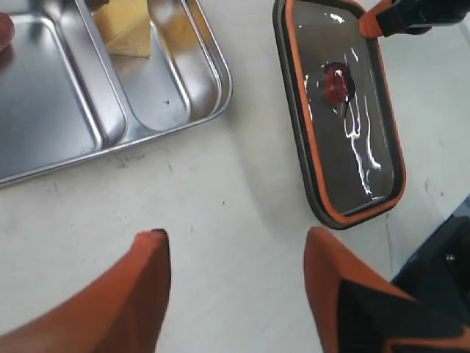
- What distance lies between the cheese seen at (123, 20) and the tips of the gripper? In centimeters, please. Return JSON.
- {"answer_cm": 22.9}
